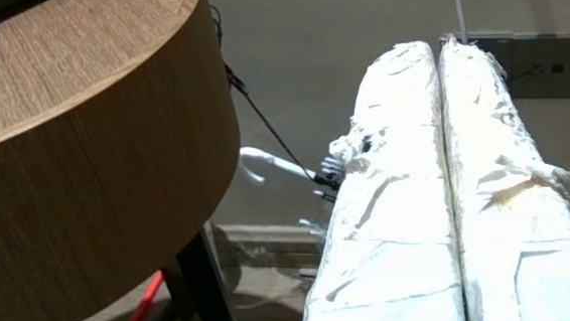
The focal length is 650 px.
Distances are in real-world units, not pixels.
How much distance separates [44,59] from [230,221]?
1.985 ft

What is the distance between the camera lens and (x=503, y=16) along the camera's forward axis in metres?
0.72

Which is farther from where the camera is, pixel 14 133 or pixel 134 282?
pixel 134 282

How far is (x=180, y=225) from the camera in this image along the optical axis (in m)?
0.51

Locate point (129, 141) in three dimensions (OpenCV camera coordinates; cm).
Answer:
(-9.9, -1.3, 44.1)

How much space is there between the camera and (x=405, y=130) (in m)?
0.10

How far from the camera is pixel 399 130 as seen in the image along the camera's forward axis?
9.5cm

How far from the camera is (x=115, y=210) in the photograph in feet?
1.48

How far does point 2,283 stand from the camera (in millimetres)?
429

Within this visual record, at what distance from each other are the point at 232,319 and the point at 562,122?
47.4 centimetres

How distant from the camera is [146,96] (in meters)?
0.44

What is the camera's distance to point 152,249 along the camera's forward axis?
48.9 cm

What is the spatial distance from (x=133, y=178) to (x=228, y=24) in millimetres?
399

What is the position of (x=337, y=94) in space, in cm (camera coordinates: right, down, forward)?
(6.9, -8.6, 84.0)

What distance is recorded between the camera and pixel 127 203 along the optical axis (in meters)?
0.46

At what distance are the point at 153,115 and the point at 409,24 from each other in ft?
1.31

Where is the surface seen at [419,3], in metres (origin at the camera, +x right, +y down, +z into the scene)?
(0.155, -0.181, 0.729)

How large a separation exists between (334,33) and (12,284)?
1.556 ft

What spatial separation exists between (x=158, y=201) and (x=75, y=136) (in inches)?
3.50
